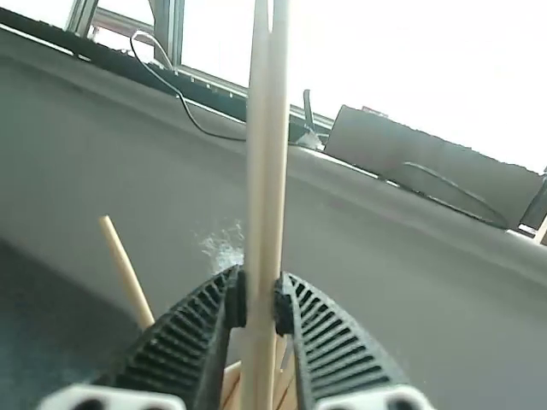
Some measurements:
In this image, the depth of pixel <222, 207> is roughly 42.4 cm.
In this image, the depth of pixel <504, 125> is roughly 65.8 cm.
In this image, the depth of pixel <266, 97> is roughly 11.2 cm.
In this image, the depth of pixel <114, 307> is roughly 47.4 cm.
